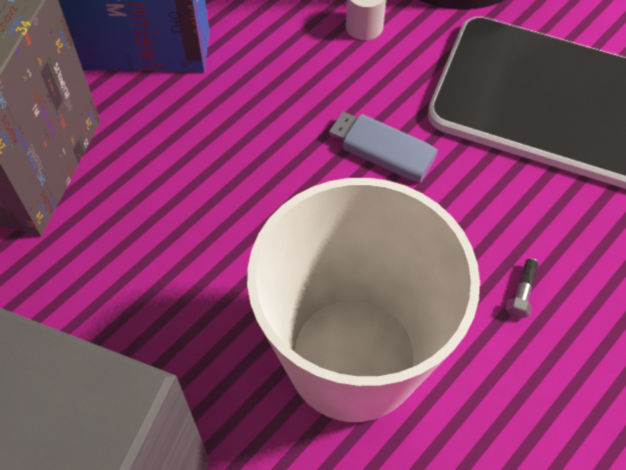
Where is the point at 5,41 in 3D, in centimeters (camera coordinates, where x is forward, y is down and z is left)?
(32.5, -7.5, 11.9)

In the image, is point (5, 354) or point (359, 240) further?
point (359, 240)

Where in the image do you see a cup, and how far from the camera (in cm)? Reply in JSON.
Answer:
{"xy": [362, 293], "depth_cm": 36.1}

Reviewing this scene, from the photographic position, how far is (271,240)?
11.88 inches

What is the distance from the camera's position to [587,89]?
419 millimetres

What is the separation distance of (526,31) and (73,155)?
0.238m

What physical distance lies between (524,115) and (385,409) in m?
0.169

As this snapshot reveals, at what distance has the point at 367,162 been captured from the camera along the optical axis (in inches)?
16.02

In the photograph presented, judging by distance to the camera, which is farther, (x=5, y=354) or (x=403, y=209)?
(x=403, y=209)

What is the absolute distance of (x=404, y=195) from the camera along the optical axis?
307 mm

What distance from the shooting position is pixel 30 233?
386 mm

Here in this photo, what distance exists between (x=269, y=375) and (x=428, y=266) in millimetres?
84

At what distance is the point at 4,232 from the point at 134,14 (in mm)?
119

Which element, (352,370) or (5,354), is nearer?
(5,354)

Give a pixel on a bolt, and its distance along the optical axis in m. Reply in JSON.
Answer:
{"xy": [523, 291], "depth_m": 0.364}

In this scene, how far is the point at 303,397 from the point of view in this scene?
1.110 feet

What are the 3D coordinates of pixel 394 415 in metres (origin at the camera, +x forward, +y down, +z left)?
(0.345, 0.074, -0.033)

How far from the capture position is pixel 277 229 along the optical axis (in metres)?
0.303

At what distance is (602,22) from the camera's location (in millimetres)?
452
